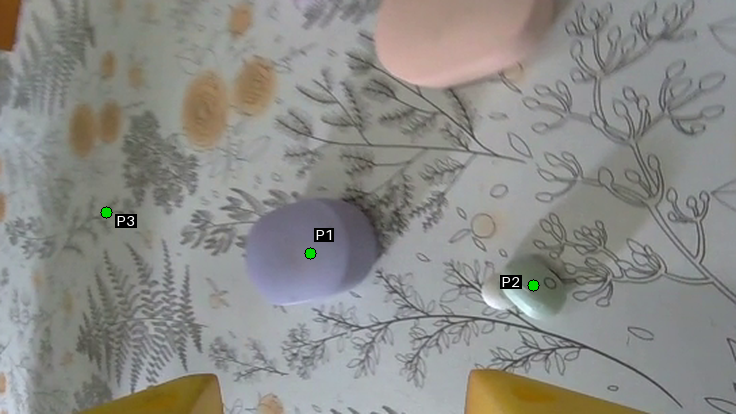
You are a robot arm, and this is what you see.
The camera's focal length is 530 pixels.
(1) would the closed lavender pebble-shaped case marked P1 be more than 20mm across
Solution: yes
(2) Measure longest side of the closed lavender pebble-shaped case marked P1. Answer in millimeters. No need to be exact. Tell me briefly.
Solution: I'd say 58mm.
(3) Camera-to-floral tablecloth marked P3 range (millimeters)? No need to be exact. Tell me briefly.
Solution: 363mm, roughly.
